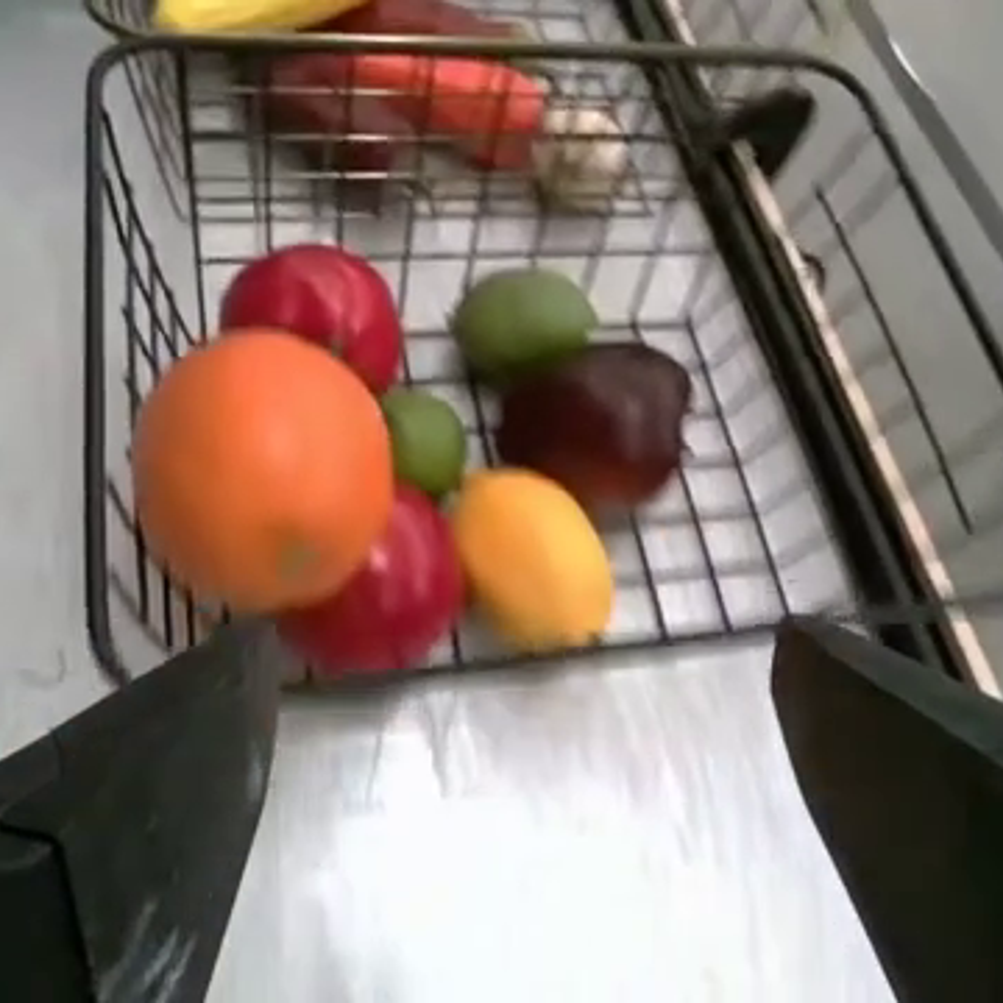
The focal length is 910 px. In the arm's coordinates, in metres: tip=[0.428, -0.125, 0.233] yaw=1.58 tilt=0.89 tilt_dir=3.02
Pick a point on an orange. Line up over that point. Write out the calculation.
Orange: at (260, 472)
Where the gripper would land: (358, 896)
Offset right in the picture ≈ -0.041 m
Offset up in the picture ≈ 0.082 m
Picture right, in the arm's axes = (cos(yaw), sin(yaw)) = (cos(1.58), sin(1.58)) = (-0.009, 1.000)
Picture up, in the arm's axes = (-sin(yaw), cos(yaw)) = (-1.000, -0.009)
Move = offset right × picture right + offset up × picture up = -0.041 × (-0.009, 1.000) + 0.082 × (-1.000, -0.009) = (-0.082, -0.042) m
Target = tip + move = (0.428, -0.125) + (-0.082, -0.042) = (0.346, -0.167) m
Distance to move = √((-0.082)² + (-0.042)²) = 0.092 m
Lined up before the move (within 0.02 m)? 0.092 ≥ 0.02, so no
